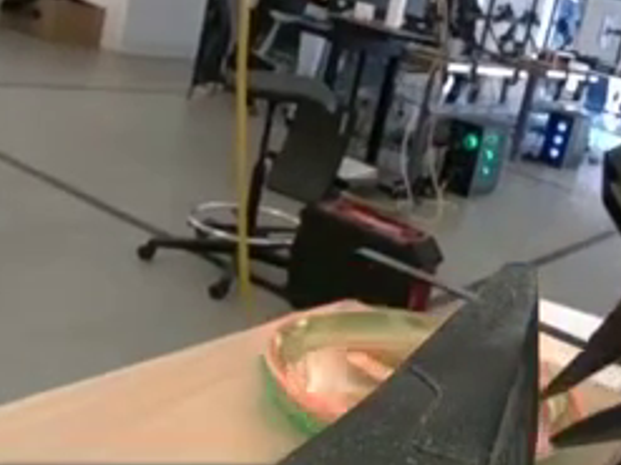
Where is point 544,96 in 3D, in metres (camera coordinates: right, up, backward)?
(1.487, 0.871, -5.043)

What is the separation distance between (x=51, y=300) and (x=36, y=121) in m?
2.160

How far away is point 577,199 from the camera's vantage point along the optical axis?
15.933 ft

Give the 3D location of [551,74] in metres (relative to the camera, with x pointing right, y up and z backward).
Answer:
(1.527, 1.013, -4.998)

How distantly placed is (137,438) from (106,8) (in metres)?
6.325

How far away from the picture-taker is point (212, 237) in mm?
3307

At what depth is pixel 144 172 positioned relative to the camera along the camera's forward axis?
13.573ft

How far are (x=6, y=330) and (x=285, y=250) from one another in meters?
0.955

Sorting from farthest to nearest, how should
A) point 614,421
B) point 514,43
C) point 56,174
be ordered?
1. point 514,43
2. point 56,174
3. point 614,421

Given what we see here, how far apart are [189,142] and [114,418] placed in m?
4.529

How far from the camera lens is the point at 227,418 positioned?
373 millimetres

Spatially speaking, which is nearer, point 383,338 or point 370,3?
point 383,338

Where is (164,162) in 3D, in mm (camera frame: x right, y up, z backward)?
(-697, 360, -4337)

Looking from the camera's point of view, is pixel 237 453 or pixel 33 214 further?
pixel 33 214

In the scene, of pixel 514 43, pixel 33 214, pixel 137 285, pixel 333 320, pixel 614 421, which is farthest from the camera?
pixel 514 43

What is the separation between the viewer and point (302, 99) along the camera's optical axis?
300.8cm

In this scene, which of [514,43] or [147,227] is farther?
[514,43]

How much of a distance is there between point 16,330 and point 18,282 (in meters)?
0.327

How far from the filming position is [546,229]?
413.6 centimetres

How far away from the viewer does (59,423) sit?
0.354 m

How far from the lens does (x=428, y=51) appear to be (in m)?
4.139

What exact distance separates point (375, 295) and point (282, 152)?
1.300 meters

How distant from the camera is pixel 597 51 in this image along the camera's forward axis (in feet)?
15.948
